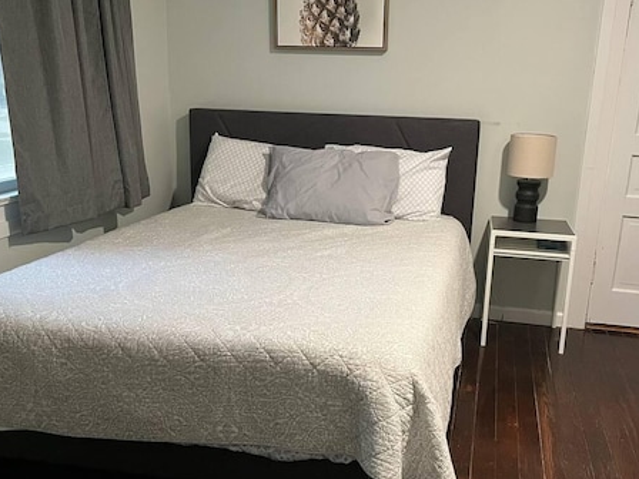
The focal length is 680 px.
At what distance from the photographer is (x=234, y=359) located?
68.0 inches

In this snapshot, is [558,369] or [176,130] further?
[176,130]

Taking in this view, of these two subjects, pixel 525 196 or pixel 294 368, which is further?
pixel 525 196

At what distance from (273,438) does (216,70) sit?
2603 millimetres

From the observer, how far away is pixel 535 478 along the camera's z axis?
2265 mm

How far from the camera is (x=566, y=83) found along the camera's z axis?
135 inches

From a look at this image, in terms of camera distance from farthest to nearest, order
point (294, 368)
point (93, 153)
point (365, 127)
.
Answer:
1. point (365, 127)
2. point (93, 153)
3. point (294, 368)

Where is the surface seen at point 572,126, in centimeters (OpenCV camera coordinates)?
(130, -58, 347)

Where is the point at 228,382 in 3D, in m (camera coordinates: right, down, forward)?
(-0.23, 0.37, 1.74)

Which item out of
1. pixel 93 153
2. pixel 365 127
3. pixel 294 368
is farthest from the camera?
pixel 365 127

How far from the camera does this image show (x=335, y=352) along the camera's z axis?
5.51 ft

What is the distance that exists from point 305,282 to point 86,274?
2.36ft

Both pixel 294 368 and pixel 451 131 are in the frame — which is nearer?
pixel 294 368

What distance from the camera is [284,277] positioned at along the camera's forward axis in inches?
88.7

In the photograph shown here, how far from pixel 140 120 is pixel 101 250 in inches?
44.8

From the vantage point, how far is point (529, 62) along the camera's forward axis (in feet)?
11.3

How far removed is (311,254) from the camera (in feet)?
8.44

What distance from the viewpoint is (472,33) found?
11.4 ft

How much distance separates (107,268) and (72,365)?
1.80 feet

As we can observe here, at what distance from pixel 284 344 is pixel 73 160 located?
1.62 metres

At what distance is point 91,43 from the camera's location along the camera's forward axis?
9.97 ft

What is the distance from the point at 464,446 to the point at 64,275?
1525 millimetres

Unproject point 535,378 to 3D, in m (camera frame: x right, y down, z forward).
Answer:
(0.99, 0.64, 3.04)
